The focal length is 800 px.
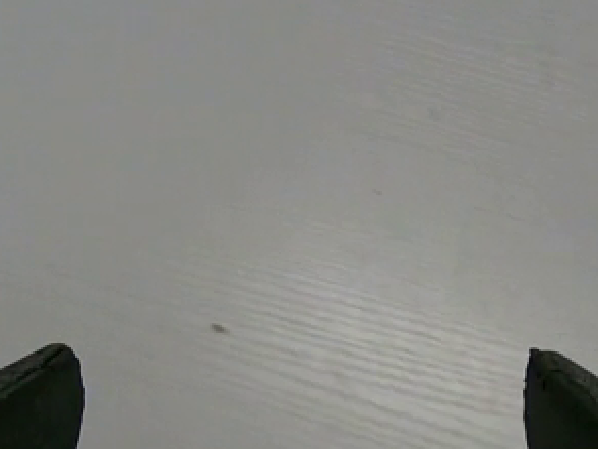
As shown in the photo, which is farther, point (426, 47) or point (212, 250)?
point (426, 47)

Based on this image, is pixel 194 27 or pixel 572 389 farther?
pixel 194 27

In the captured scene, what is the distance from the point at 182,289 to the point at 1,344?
0.086 m

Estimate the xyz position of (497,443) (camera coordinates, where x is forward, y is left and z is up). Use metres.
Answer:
(0.350, -0.089, -0.099)

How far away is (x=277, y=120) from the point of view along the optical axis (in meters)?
0.403

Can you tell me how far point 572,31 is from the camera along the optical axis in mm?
419

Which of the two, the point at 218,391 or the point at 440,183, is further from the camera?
the point at 440,183

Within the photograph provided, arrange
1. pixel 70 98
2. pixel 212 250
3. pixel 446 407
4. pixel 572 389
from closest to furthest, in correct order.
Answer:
pixel 572 389, pixel 446 407, pixel 212 250, pixel 70 98

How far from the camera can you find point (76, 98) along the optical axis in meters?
0.409

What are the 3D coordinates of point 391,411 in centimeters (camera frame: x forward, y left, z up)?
(35.5, -4.2, -8.5)

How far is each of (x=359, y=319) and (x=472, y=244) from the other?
0.066 meters

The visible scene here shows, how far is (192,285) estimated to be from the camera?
376mm

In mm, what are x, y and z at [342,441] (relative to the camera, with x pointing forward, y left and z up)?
(351, -20, -97)

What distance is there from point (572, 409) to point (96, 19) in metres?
0.365

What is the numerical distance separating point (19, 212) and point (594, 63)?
0.979 feet

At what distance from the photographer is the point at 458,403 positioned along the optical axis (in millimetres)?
356

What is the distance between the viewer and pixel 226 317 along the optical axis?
0.370 m

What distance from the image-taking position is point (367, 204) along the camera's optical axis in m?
0.388

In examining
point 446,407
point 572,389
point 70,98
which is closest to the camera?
point 572,389

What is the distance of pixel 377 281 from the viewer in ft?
1.231

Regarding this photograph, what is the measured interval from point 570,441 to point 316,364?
249 mm

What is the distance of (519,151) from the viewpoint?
39.7cm

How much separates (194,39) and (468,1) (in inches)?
5.72
